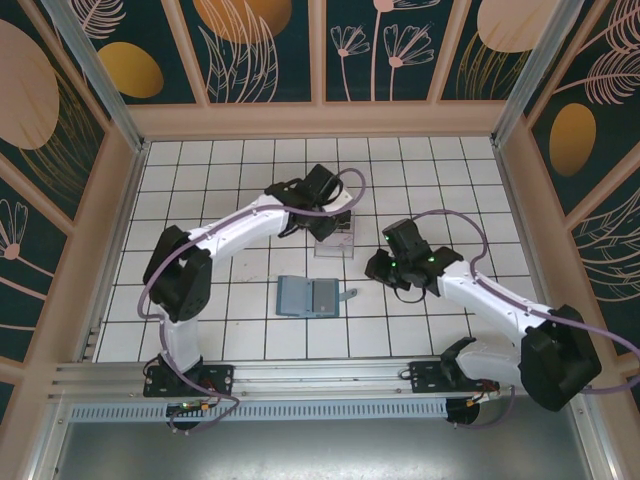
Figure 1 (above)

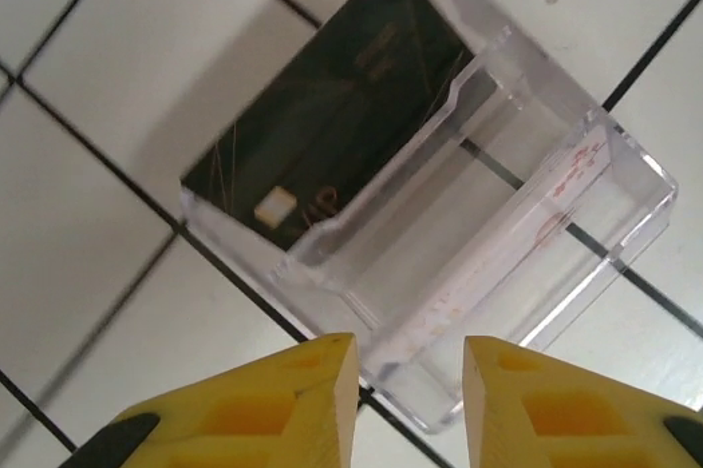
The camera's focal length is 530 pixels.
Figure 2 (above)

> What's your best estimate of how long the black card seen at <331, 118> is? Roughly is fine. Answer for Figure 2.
approx. 8 cm
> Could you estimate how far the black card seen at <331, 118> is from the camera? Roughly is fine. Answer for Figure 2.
approx. 15 cm
